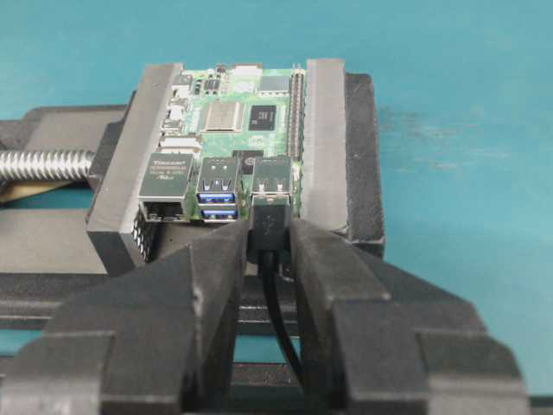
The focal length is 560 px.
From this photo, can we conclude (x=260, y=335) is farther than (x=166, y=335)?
Yes

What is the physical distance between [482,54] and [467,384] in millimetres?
314

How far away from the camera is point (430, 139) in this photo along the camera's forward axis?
29.2 cm

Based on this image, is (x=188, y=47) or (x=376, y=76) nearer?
(x=376, y=76)

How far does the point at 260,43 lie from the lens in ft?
1.204

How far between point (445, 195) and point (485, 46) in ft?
0.439

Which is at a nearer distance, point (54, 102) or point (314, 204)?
point (314, 204)

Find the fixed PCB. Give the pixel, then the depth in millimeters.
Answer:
(243,121), 226 millimeters

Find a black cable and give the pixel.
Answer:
(276, 303)

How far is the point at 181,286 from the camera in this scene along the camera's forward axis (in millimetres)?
92

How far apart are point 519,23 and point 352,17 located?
0.350 feet

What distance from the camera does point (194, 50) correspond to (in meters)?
0.368

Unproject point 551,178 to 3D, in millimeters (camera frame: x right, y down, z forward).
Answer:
(133, -17, 267)

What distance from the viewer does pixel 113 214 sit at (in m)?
0.194

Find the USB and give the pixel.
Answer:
[270,220]

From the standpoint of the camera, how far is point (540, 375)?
0.201 meters

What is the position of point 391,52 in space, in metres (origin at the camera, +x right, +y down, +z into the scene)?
(0.074, -0.101, 0.348)

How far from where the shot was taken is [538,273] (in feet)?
0.758

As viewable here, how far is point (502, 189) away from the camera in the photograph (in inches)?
10.42

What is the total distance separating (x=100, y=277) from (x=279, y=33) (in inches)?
8.93
